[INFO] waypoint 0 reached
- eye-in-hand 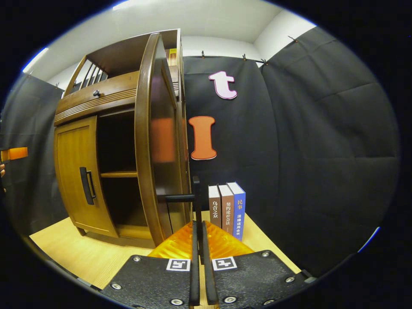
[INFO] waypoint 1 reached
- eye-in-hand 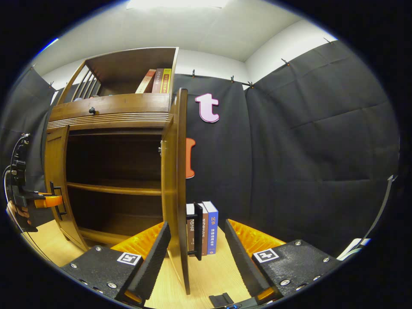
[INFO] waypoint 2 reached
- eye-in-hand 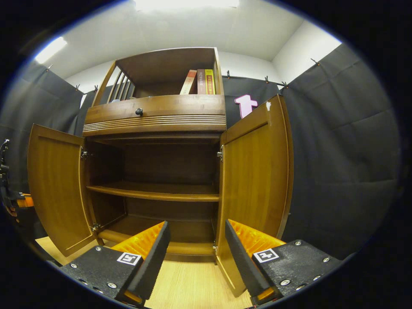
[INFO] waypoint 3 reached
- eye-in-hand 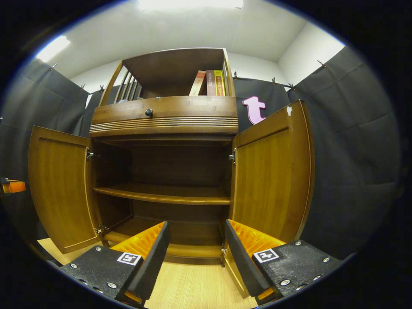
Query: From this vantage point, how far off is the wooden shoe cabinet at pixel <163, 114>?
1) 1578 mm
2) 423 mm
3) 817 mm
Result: 2
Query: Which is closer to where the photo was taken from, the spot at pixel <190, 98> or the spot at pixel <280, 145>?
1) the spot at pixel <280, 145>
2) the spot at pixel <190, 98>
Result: 1
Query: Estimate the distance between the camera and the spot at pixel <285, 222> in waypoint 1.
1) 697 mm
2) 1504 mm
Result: 1
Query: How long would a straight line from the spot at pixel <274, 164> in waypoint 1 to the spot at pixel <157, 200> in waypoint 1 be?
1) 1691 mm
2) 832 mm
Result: 2
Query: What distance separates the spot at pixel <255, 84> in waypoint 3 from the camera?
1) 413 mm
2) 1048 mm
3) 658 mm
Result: 2
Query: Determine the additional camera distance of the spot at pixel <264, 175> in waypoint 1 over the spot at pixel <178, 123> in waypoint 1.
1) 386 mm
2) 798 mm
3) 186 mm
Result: 2
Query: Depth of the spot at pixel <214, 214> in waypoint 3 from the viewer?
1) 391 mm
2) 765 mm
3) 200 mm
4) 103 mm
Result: 2
